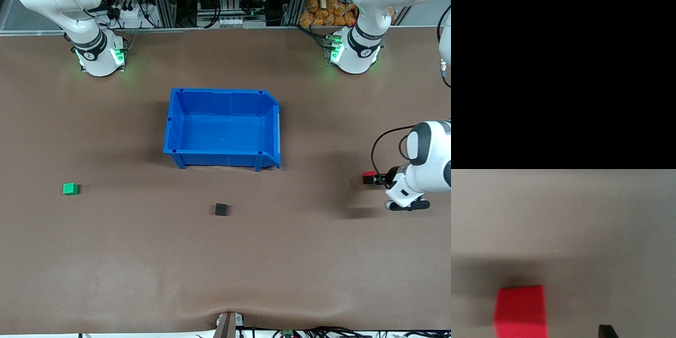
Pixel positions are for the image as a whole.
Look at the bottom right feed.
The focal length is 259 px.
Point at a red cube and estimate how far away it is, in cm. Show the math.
Position in the image: (521, 320)
Opposite edges: (494, 323), (546, 319)
Size in the image = sqrt((546 - 494)**2 + (323 - 319)**2) = 52 px
Physical size ~ 3.4 cm
Depth = focal length * physical size / size in the image = 259 * 3.4 / 52 = 16.9 cm
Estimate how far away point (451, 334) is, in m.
0.212
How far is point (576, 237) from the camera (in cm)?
17.7
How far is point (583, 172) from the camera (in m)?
0.158
